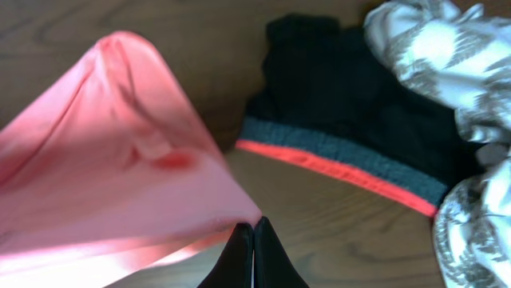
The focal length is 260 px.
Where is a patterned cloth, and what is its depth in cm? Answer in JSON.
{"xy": [442, 47], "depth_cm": 28.3}
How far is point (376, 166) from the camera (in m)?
0.361
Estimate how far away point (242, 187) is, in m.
0.370
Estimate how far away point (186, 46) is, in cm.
41.5
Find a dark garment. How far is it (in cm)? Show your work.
Pixel: (332, 93)
Endpoints: (266, 57), (454, 124)
Size in the image = √((454 − 266)² + (124 − 57)²) = 200 px
Real size ≈ 28.1 cm
Depth = focal length × real size / size in the image = 260 × 28.1 / 200 = 36.5 cm
